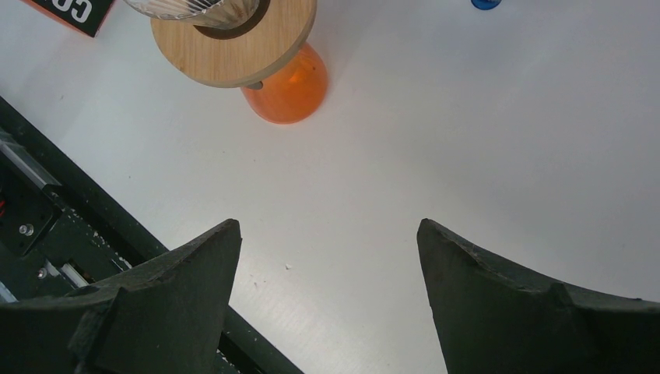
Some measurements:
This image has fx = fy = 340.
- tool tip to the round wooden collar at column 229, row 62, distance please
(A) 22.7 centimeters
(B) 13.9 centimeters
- (B)
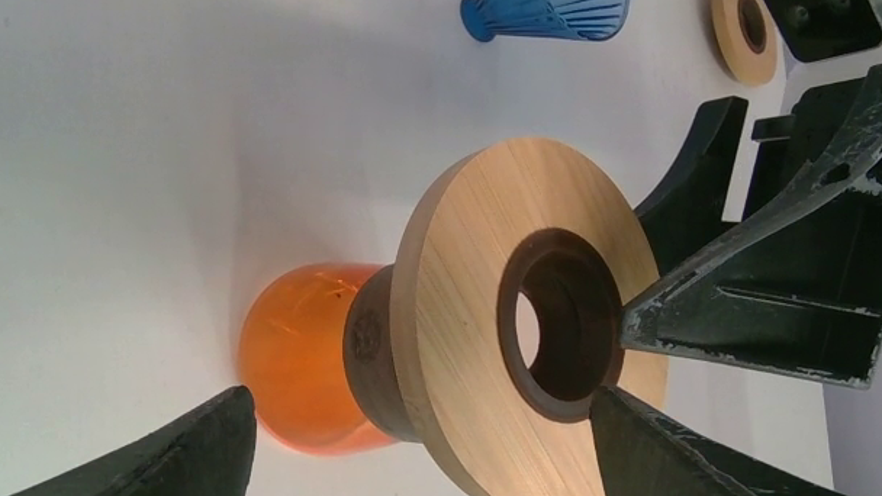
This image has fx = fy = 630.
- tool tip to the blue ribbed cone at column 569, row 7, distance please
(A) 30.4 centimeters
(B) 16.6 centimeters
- (A)
